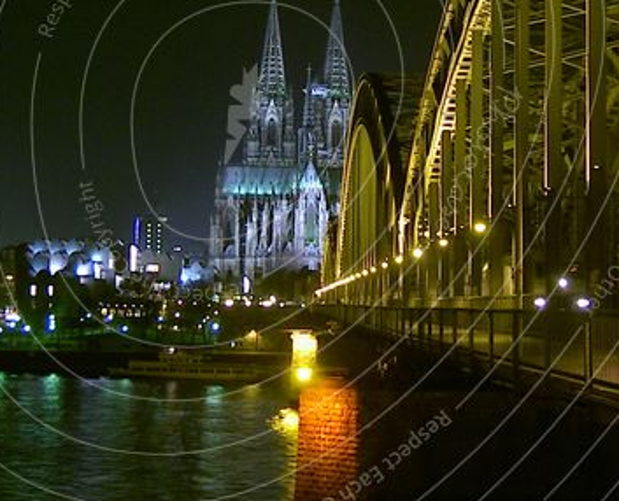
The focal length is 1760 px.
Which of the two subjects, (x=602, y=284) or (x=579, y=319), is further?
(x=602, y=284)

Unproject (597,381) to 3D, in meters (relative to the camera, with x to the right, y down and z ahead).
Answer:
(3.29, 1.49, 20.40)

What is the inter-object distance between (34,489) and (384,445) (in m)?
15.2

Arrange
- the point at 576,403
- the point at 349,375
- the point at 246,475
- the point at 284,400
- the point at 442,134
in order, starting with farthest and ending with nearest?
the point at 284,400
the point at 442,134
the point at 246,475
the point at 349,375
the point at 576,403

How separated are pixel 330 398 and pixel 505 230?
69.2 ft

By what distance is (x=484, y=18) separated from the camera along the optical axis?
53.0 meters

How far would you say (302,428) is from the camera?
25.8 m

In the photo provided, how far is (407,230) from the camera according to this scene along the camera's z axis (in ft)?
257

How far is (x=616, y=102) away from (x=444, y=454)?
119ft

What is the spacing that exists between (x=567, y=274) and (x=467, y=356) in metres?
5.21

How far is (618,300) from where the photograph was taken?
2675 centimetres

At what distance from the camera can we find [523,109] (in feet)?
146

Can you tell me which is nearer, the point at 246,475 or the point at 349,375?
the point at 349,375

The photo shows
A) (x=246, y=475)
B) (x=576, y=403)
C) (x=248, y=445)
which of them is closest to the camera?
(x=576, y=403)

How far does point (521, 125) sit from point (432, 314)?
23.5 feet

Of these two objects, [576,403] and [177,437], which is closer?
[576,403]

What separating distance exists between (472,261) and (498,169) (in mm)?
3601

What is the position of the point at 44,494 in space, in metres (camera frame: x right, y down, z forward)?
(-5.41, 5.00, 36.08)

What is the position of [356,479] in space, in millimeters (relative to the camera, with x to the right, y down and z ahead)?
(638, 3098, 24103)

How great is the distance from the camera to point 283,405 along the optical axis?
71919 millimetres

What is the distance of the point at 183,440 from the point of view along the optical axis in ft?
170

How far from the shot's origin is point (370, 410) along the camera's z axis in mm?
24300

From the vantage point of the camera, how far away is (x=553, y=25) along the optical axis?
37.4 meters
